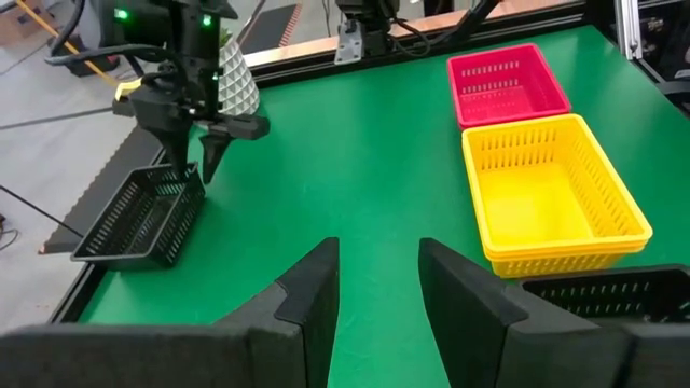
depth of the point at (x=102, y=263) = 0.426 m
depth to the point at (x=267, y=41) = 3.010 m
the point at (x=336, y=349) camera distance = 0.319 m
